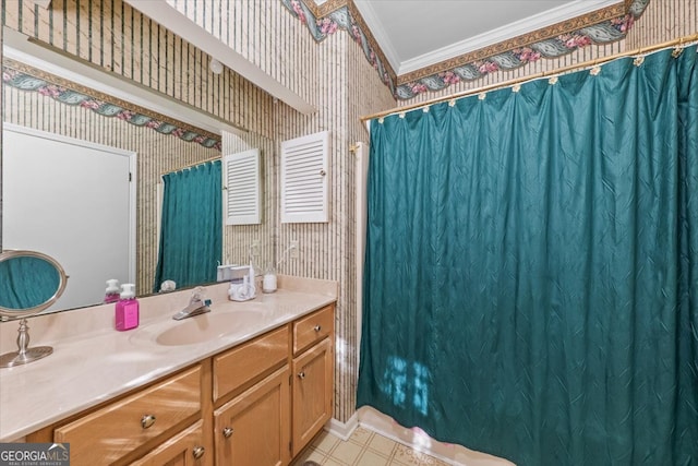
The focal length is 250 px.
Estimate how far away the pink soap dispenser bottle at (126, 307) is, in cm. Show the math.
Edge pixels: (127, 283), (126, 330)
True size ≈ 18.7 cm
Apparent size = √((127 - 126)² + (330 - 283)²) = 47 px
Distance from the camera = focal length × true size / apparent size = 250 × 18.7 / 47 = 99.5 cm
